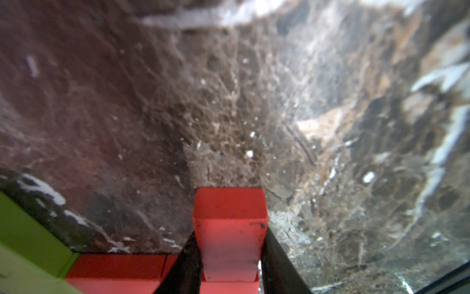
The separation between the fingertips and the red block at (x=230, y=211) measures 0.04 m.
